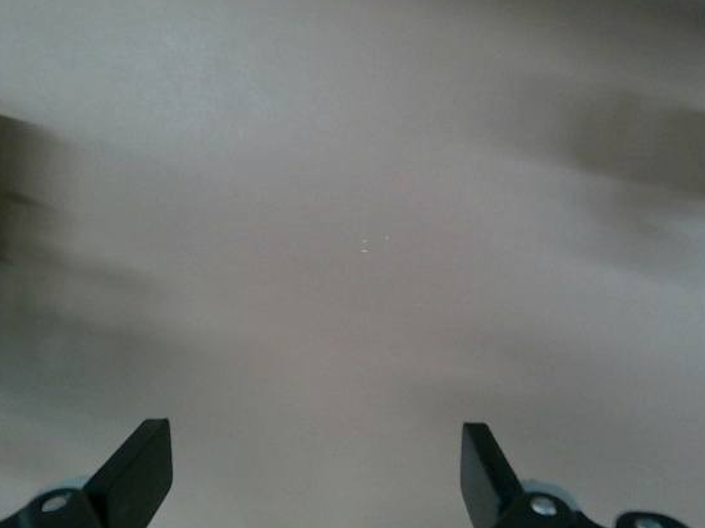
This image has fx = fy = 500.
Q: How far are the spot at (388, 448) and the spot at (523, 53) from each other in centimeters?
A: approx. 51.2 cm
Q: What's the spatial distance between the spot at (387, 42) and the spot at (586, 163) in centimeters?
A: approx. 27.3 cm
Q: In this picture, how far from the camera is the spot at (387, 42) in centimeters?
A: approx. 56.7 cm
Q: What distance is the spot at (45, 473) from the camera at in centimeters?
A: approx. 67.4 cm
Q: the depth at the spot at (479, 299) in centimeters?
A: approx. 60.9 cm
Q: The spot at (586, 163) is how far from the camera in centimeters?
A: approx. 57.7 cm
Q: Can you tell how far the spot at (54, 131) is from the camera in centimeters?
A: approx. 60.2 cm
